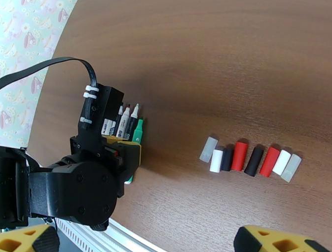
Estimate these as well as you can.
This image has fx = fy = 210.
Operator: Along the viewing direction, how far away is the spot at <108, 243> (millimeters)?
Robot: 364 millimeters.
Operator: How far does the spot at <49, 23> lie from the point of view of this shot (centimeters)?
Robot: 66.6 centimeters.
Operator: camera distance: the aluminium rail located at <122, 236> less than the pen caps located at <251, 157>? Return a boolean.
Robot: False
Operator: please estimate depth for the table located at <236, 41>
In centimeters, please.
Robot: 31.3 centimeters.
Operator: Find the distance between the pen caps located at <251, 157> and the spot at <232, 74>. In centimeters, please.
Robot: 13.1 centimeters.
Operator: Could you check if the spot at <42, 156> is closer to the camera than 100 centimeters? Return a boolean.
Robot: True
